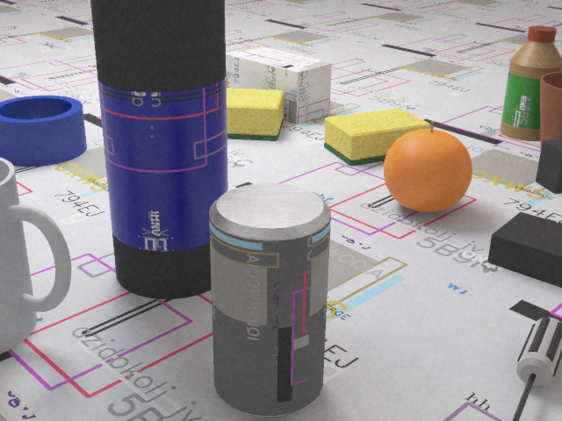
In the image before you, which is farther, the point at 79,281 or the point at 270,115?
the point at 270,115

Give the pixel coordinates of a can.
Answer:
(269, 297)

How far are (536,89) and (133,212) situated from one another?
524mm

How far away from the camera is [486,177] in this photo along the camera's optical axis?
756 mm

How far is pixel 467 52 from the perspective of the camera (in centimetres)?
126.6

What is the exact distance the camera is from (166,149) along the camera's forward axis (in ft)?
1.599

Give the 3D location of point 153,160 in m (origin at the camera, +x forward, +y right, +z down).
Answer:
(0.490, -0.085, -0.033)

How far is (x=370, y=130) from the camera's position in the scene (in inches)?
30.55

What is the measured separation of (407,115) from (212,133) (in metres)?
0.377

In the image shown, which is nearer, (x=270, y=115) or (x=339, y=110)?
(x=270, y=115)

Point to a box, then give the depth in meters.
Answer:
[284, 76], 0.886 meters

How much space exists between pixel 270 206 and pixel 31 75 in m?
0.806

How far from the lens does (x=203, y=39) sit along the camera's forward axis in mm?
470

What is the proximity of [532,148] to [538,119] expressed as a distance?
0.037 meters

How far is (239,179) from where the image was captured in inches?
29.23

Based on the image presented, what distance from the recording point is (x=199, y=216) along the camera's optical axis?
1.698ft

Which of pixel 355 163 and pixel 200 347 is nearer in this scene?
pixel 200 347

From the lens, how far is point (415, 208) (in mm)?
660

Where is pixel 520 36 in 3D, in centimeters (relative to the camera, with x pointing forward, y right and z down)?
(139.0, 45.2, -32.9)
